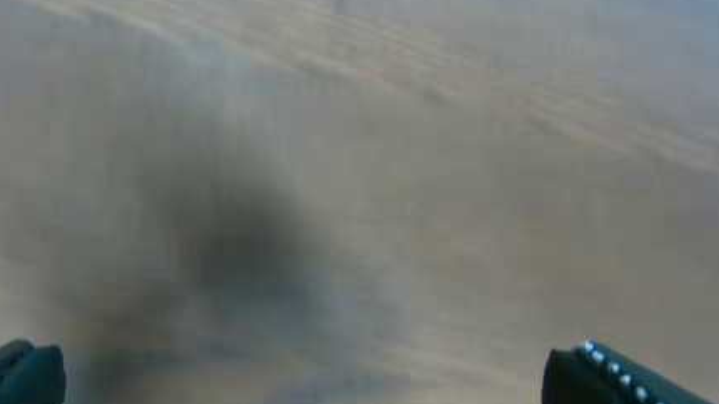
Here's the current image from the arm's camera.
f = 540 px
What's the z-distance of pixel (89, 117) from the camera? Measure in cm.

Estimated at 27.8 cm.

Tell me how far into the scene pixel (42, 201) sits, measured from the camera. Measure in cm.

24.9 cm or so.

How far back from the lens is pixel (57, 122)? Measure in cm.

That's 27.0 cm.

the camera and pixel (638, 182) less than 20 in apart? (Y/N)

Y

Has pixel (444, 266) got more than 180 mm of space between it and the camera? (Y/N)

Y

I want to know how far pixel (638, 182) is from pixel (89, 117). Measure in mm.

Estimated: 366 mm.

